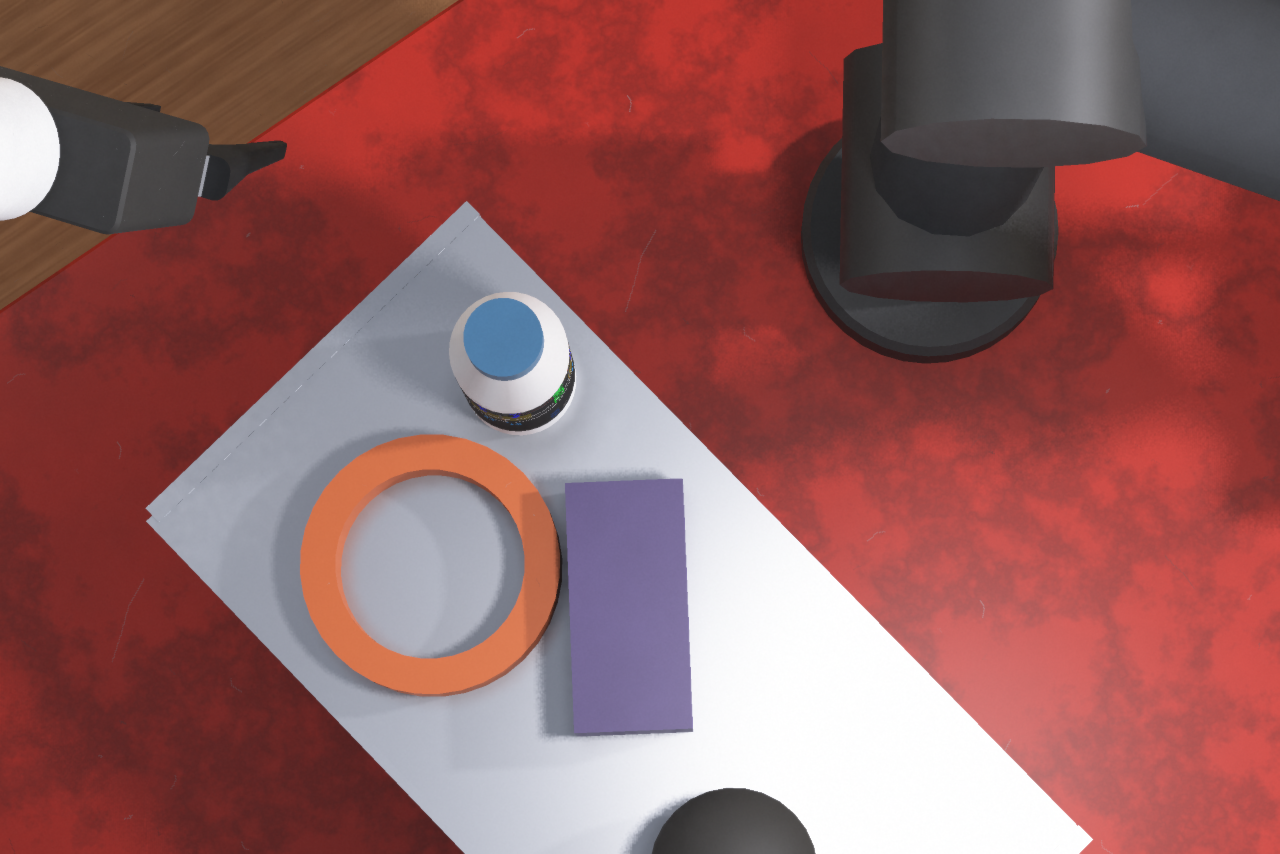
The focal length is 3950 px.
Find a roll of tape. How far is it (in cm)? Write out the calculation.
Position in the image: (355, 498)
Edges: (300, 566), (561, 566)
Size in the image = 561 − 300 = 261 px
Physical size ≈ 10.5 cm
Depth = focal length × physical size ÷ size in the image = 3950 × 10.5 ÷ 261 = 158.9 cm
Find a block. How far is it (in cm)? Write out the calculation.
Position in the image: (628, 607)
Edges: (623, 481), (633, 733)
Size in the image = √((633 − 623)² + (733 − 481)²) = 252 px
Physical size ≈ 10.0 cm
Depth = focal length × physical size ÷ size in the image = 3950 × 10.0 ÷ 252 = 156.7 cm
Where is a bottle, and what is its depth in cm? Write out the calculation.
Position in the image: (513, 363)
Edges: (461, 389), (566, 337)
Size in the image = √((566 − 461)² + (389 − 337)²) = 117 px
Physical size ≈ 4.5 cm
Depth = focal length × physical size ÷ size in the image = 3950 × 4.5 ÷ 117 = 151.9 cm
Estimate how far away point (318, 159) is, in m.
1.95
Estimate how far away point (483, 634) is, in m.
1.60
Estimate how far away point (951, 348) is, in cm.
189.5
